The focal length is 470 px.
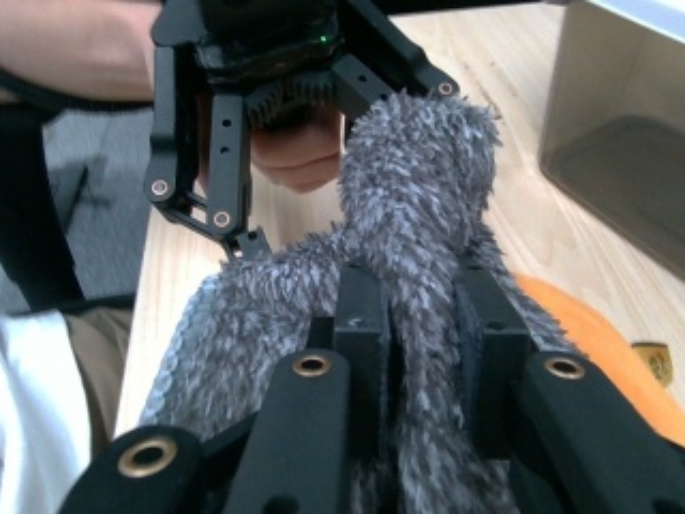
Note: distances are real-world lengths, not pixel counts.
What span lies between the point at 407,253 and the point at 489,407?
3.0cm

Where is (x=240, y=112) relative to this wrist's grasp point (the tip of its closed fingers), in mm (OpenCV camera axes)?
(-48, -56, 48)

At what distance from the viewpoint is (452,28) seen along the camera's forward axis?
460mm

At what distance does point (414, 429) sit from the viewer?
0.247 feet

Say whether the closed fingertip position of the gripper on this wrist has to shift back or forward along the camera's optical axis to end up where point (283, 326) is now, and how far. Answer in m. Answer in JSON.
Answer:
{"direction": "back", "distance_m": 0.019}

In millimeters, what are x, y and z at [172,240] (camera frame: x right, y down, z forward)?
(-105, -10, 292)

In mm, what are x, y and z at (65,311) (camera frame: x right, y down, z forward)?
(-245, 48, 422)

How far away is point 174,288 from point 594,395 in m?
0.244

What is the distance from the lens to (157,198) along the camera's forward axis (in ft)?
0.480

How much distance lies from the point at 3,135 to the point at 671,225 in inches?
18.77

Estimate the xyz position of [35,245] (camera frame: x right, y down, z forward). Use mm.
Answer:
(-298, -11, 463)

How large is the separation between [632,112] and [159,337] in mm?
370

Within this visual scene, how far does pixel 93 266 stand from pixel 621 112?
47.29 inches

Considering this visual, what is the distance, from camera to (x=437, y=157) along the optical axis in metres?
0.104

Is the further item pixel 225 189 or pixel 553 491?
pixel 225 189

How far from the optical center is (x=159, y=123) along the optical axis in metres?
0.153

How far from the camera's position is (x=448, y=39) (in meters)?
0.445

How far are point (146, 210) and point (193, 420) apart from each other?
4.426 ft

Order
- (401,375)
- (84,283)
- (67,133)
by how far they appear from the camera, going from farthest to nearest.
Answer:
(67,133) → (84,283) → (401,375)

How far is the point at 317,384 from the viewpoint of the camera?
6.5cm

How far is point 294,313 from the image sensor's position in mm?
93

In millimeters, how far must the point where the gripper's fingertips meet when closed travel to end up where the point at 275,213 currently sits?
202

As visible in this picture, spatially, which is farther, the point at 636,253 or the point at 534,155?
the point at 534,155

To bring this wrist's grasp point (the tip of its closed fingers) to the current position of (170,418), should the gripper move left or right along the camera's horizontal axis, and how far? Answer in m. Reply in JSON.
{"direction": "left", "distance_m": 0.044}

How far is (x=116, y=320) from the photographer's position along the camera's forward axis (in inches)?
14.35

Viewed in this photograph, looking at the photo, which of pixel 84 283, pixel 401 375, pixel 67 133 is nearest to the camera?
pixel 401 375

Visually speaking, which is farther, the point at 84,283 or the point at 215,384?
the point at 84,283
